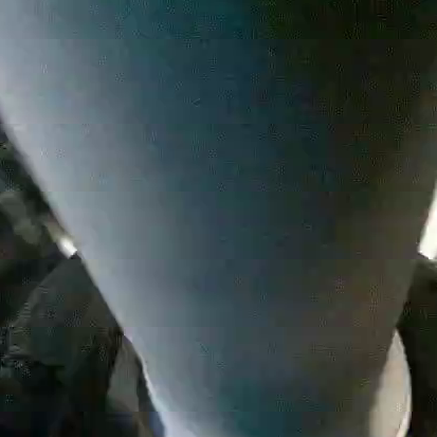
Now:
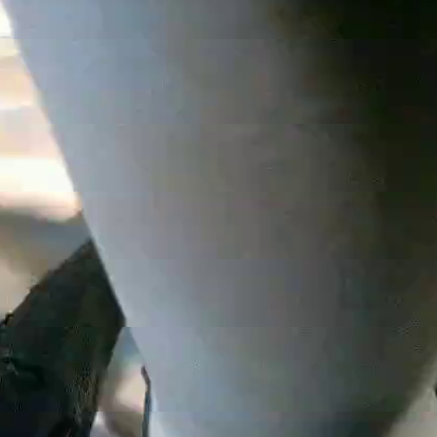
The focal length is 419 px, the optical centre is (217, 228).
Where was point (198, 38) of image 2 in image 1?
out of view
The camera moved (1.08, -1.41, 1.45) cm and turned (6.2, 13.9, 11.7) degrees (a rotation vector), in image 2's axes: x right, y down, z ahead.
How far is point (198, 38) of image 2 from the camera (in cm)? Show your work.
In image 1: out of view, so can't triangulate
Depth by eye: about 4.0 cm
